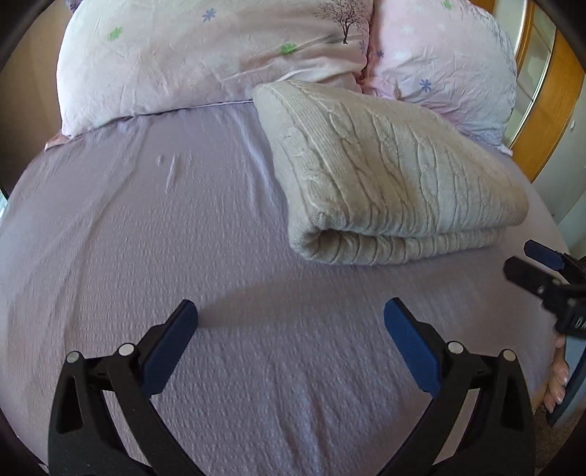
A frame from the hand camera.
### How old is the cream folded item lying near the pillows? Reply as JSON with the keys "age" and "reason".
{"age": null, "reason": "A photo can't show how old the item is, so I can't tell."}

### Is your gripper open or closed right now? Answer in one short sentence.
The gripper is open, with a wide gap between its two fingers.

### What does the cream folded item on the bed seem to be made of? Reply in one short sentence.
It seems to be made of a soft, ribbed or quilted fabric.

### Please report the distance between the lens and the lilac bed sheet at (147, 234). Give it in millimetres.
131mm

### Estimate the real-world distance between the lilac bed sheet at (147, 234) and the surface at (231, 293). Give it in millimetres.
76mm

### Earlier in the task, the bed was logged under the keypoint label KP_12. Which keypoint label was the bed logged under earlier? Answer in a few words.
Keypoint label KP_12.

